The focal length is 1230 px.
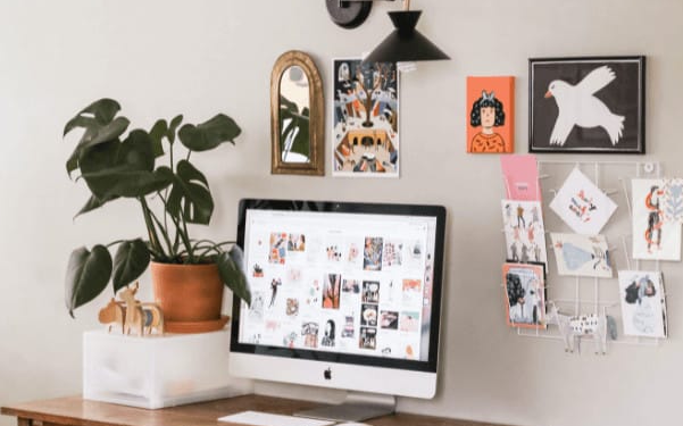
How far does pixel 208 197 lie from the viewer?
3.00 meters

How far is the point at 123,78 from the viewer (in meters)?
3.36

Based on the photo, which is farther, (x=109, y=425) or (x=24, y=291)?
(x=24, y=291)

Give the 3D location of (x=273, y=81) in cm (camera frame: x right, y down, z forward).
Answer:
(-17, -33, 309)

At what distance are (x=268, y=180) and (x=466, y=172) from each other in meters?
0.55

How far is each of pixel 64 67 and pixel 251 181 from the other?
2.33 ft

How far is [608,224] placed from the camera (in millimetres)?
2671

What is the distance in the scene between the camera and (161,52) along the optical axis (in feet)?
10.8

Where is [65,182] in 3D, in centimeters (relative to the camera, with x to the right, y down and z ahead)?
(-78, -9, 347)

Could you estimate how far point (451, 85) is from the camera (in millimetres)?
2862

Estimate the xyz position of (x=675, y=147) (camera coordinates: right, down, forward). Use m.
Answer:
(0.70, -0.14, 2.59)

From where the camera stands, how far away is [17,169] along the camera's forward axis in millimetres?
3564

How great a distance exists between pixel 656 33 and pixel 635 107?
161 mm

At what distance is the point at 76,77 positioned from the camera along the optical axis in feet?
11.3

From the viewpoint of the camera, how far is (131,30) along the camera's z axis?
334 centimetres

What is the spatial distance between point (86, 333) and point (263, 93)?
0.74m

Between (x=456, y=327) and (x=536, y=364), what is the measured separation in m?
0.22

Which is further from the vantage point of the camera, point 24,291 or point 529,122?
point 24,291

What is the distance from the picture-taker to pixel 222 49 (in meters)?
3.19

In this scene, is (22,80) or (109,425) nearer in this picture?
(109,425)

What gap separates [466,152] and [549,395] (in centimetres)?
58
